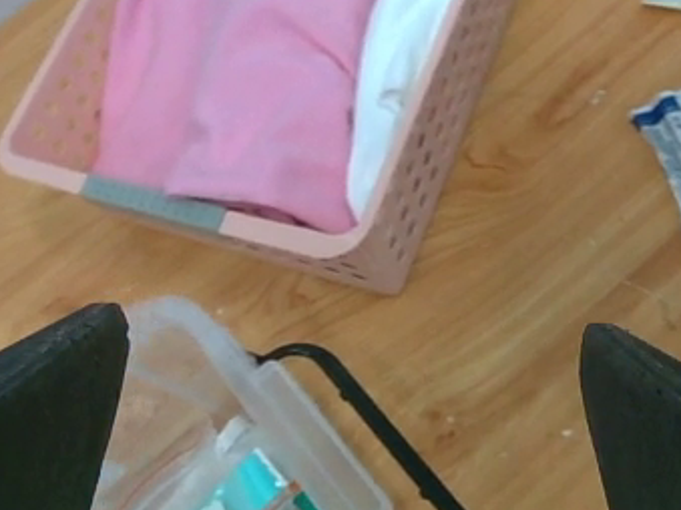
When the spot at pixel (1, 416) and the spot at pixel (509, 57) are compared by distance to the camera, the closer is the spot at pixel (1, 416).
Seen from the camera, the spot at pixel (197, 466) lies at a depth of 13.1 in.
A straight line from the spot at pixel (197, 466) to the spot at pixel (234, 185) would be 4.7 in long.
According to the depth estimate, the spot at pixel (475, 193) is 15.5 in from the camera.
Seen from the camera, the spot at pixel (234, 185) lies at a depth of 13.0 in.
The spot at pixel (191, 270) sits 16.9 in from the camera.
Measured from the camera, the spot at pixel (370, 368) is 14.8 in away.
